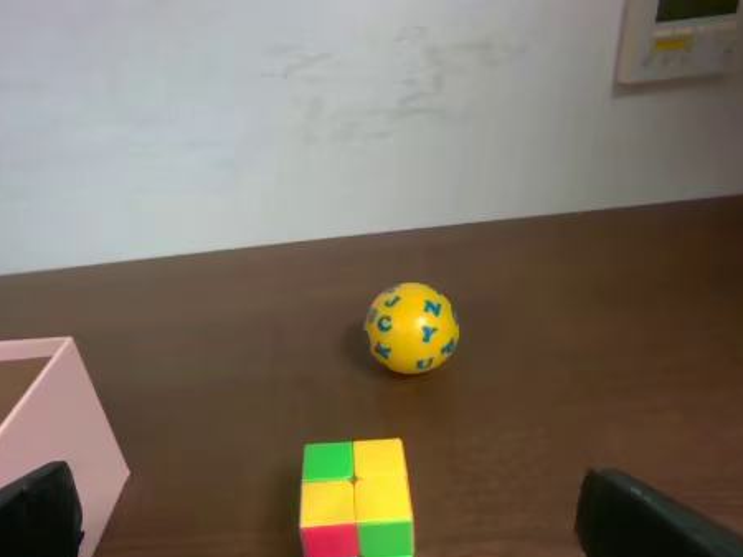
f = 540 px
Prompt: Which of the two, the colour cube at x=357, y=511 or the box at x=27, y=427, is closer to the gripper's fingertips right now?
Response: colour cube

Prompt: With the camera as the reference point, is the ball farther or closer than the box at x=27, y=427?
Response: farther

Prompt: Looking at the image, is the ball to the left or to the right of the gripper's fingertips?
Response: right

